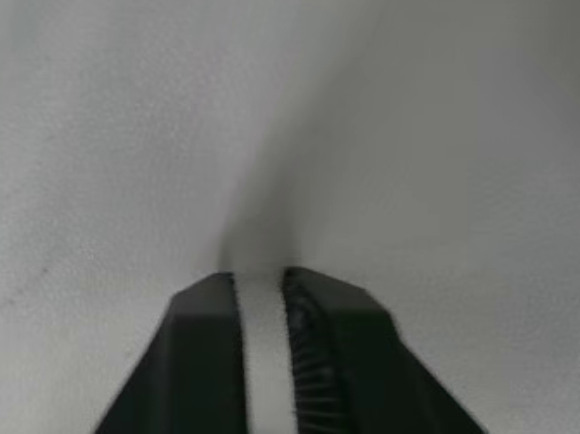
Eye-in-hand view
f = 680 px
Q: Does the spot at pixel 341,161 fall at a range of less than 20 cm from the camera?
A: Yes
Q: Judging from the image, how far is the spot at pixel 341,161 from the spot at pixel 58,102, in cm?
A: It's about 4.1 cm.
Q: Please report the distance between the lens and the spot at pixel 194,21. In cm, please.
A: The camera is 9.1 cm from the spot at pixel 194,21.
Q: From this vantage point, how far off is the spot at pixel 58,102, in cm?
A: I'd estimate 9.4 cm.
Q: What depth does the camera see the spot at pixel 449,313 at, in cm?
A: The camera is 10.2 cm from the spot at pixel 449,313.
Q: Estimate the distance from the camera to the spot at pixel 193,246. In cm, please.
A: It's 9.8 cm away.
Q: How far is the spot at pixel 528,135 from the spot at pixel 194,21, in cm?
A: About 4.7 cm, straight-line.
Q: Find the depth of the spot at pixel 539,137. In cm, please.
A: The spot at pixel 539,137 sits about 9.5 cm away.
